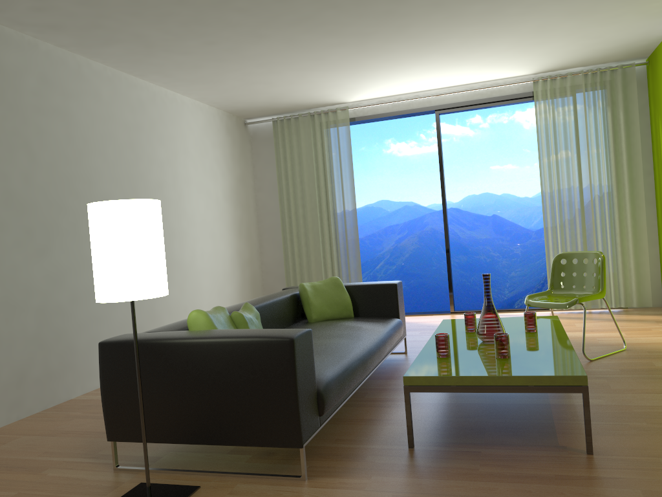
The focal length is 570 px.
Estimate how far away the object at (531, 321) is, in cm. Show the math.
Endpoints: (529, 310), (531, 332)
True span ≈ 13.8 cm
Span in the image = √((531 − 529)² + (332 − 310)²) = 22 px
Depth = focal length × true span / span in the image = 570 × 13.8 / 22 = 357.5 cm
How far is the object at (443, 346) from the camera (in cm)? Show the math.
Endpoints: (441, 332), (444, 358)
True span ≈ 13.7 cm
Span in the image = √((444 − 441)² + (358 − 332)²) = 26 px
Depth = focal length × true span / span in the image = 570 × 13.7 / 26 = 300.3 cm
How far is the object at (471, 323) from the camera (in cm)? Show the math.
Endpoints: (469, 311), (471, 332)
True span ≈ 13.9 cm
Span in the image = √((471 − 469)² + (332 − 311)²) = 21 px
Depth = focal length × true span / span in the image = 570 × 13.9 / 21 = 377.3 cm
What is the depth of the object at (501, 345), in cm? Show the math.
Endpoints: (501, 332), (503, 358)
True span ≈ 13.5 cm
Span in the image = √((503 − 501)² + (358 − 332)²) = 26 px
Depth = focal length × true span / span in the image = 570 × 13.5 / 26 = 296.0 cm
